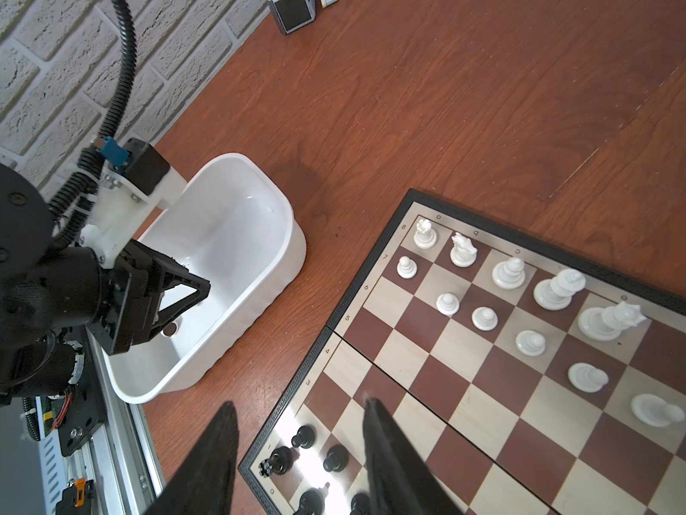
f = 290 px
Judging by depth only, is the surface at (334, 304) nearer to the viewer than the surface at (434, 412)?
no
Judging by depth only, is the surface at (458, 190) nearer to the viewer than the surface at (308, 123)?
yes
Judging by depth only, is the surface at (604, 311) nearer to the viewer than the surface at (194, 355)?
yes
How far off is the surface at (194, 355) from the surface at (458, 190)? Report lengths in centimetres.
28.6 centimetres
What's the camera's distance to the surface at (478, 252)? Report lengths in centimetres.
25.4 centimetres
Estimate, in the real 3D scene, the distance from the surface at (478, 252) to the surface at (434, 412). Report lengths in centimetres.
12.2 centimetres
